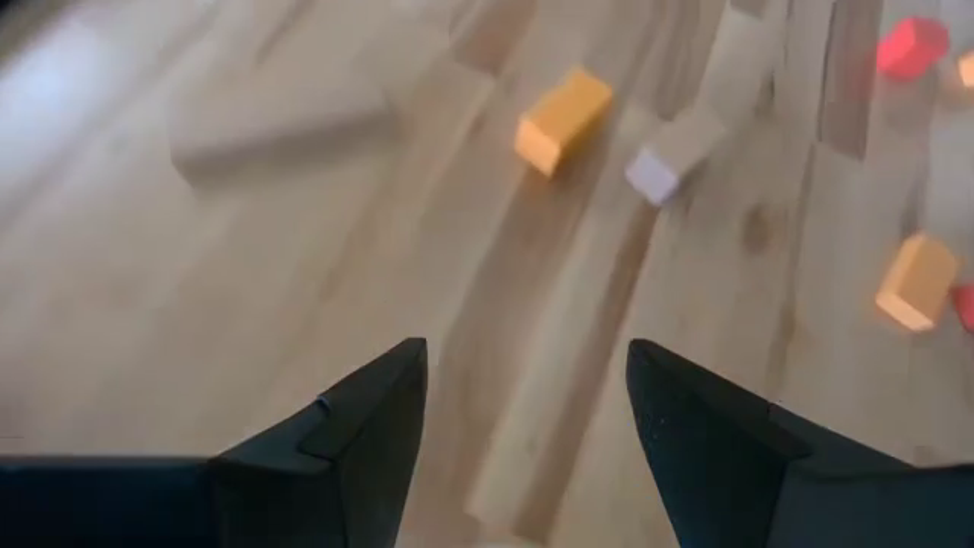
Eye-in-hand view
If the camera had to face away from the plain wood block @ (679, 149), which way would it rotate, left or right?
left
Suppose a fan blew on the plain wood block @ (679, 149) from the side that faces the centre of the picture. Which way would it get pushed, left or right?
right
